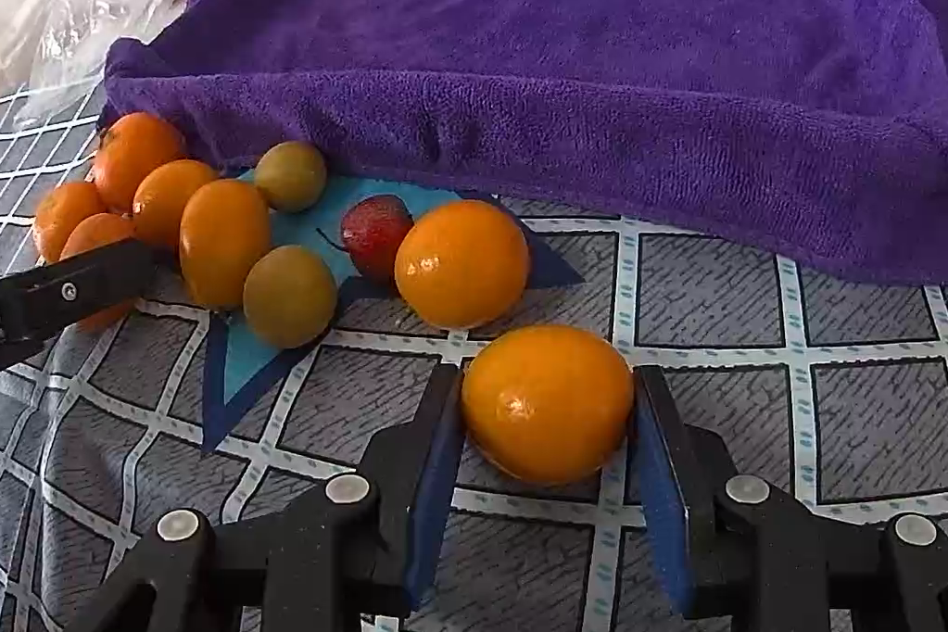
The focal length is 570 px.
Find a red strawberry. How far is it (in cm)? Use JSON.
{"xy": [373, 230], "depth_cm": 14.7}
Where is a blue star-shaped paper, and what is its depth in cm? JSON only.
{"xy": [245, 368], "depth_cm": 14.2}
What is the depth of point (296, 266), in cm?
14.0
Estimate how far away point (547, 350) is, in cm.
10.6
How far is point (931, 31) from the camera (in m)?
0.145
